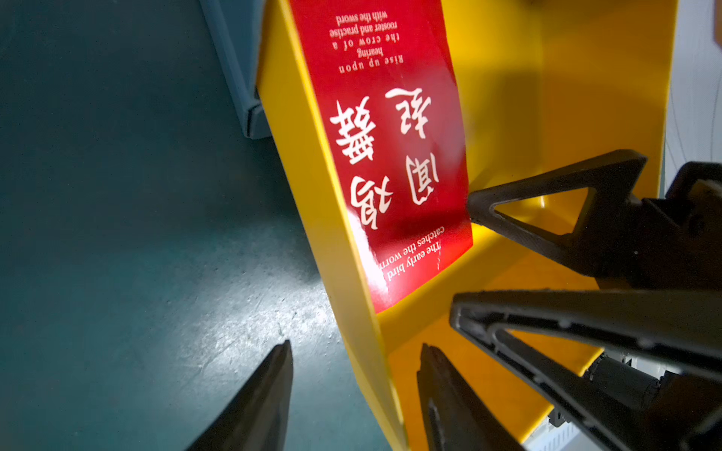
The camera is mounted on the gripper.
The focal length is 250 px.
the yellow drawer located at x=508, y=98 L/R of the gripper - right
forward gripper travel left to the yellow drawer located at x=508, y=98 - 4 in
